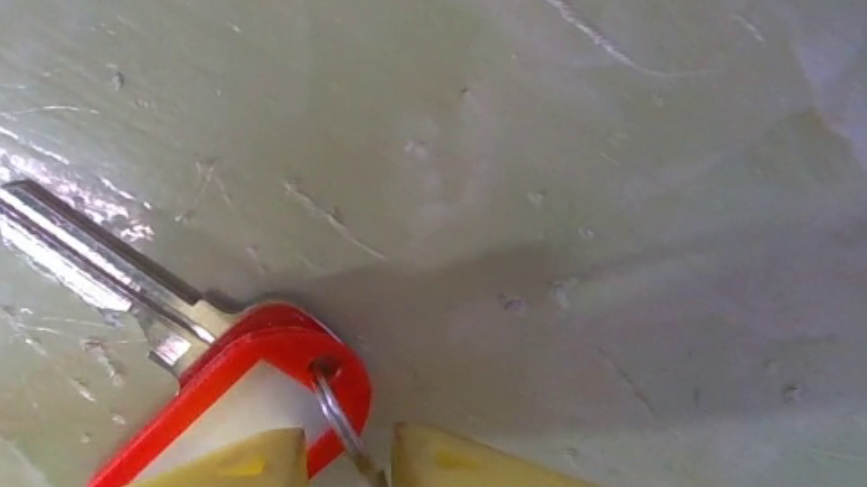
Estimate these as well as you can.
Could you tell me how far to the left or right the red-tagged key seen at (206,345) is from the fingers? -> 19 mm to the left
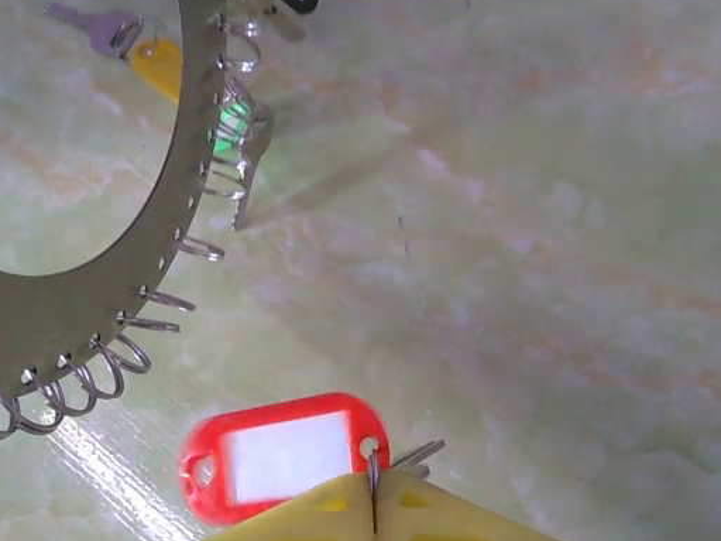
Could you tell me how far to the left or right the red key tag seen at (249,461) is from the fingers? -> 24 mm to the left
